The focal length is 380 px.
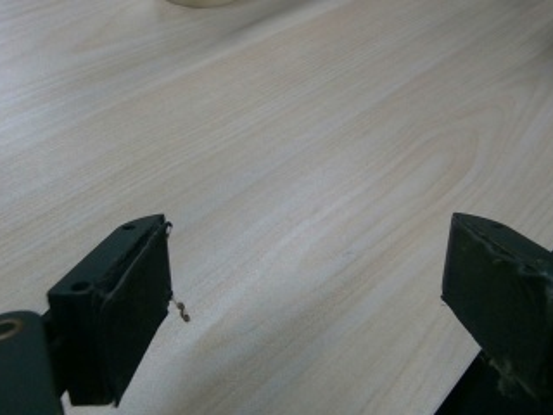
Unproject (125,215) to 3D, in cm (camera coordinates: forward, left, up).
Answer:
(14.8, 6.0, -0.3)

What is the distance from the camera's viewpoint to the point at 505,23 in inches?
10.46

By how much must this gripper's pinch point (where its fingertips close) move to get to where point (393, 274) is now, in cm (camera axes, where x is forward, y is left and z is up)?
(3.2, -3.4, -1.9)

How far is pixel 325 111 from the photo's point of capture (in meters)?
0.194

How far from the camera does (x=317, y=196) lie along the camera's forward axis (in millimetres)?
162

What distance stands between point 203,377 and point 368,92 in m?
0.165

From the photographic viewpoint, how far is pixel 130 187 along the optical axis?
0.156 metres

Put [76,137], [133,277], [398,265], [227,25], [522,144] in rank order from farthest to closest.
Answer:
[227,25] > [522,144] > [76,137] > [398,265] > [133,277]

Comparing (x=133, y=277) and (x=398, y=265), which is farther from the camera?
(x=398, y=265)

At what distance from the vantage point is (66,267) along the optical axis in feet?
0.437

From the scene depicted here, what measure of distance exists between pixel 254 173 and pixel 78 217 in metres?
0.073

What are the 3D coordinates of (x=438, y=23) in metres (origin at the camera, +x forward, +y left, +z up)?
(0.255, -0.111, 0.127)

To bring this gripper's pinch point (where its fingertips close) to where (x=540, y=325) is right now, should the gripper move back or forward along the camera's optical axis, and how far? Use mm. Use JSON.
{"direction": "back", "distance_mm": 48}

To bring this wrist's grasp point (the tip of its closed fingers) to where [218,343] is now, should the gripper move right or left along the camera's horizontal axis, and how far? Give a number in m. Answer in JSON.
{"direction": "left", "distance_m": 0.030}

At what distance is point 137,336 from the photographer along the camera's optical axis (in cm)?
7.3

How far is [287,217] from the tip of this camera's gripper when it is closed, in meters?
0.043

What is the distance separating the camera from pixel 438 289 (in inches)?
5.62

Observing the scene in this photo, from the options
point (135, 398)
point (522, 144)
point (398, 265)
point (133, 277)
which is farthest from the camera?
point (522, 144)

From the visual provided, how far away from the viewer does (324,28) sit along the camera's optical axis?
238 mm

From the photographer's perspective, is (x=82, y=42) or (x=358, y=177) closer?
(x=358, y=177)

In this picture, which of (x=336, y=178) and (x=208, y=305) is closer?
(x=208, y=305)

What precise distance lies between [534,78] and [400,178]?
0.136 meters

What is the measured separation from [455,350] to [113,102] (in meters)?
0.184

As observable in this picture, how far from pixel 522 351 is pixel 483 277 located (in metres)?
0.016

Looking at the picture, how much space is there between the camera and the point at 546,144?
19.8 cm

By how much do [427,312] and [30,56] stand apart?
0.230 metres

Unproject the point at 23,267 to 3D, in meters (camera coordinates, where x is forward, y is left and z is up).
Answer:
(0.132, 0.090, -0.021)
